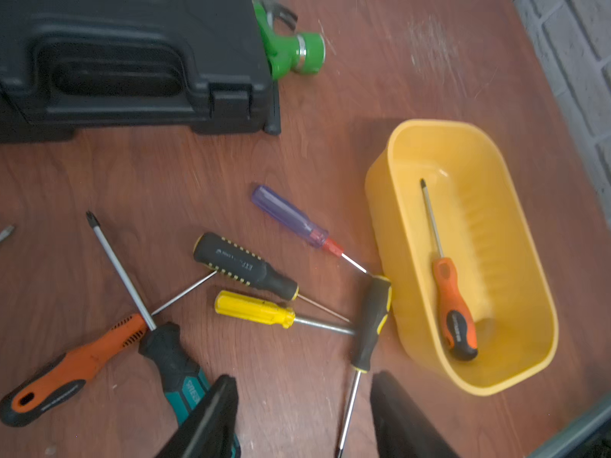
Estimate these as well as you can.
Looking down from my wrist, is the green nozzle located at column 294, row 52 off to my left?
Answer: Yes.
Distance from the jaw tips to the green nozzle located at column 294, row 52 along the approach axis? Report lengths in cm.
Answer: 26.6cm.
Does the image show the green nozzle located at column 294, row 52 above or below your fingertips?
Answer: Above.
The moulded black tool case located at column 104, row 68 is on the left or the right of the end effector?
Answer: Left.
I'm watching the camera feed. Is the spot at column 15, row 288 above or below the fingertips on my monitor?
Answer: Above.
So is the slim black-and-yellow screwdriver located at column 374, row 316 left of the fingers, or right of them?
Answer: Right.
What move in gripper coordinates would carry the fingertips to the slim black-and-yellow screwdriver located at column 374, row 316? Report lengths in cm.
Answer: 6.3cm to the right, then 8.2cm down, then 11.9cm forward.
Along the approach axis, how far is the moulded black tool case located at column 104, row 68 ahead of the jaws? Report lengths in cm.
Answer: 17.2cm.
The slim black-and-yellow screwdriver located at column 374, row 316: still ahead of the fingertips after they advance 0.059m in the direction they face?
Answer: Yes.
